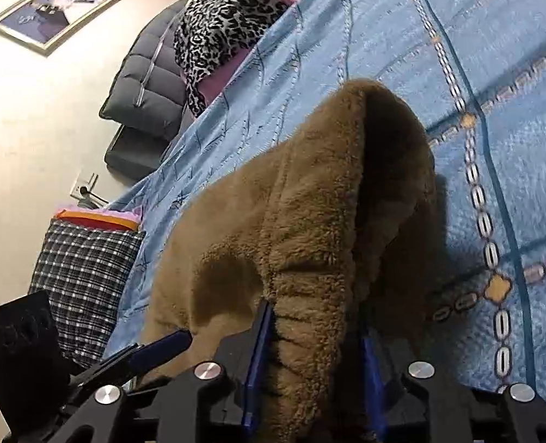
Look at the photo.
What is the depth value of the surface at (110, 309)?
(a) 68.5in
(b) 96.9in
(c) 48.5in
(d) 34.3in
d

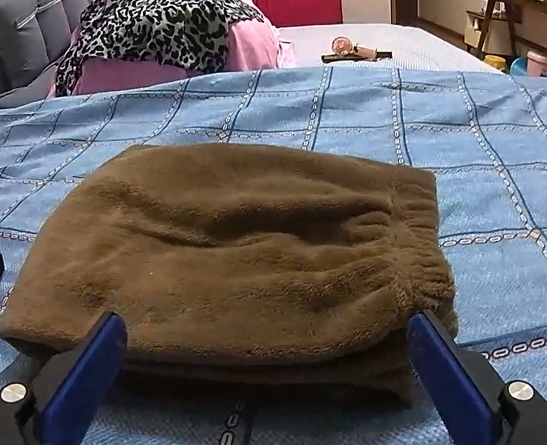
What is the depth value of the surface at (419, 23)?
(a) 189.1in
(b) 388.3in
a

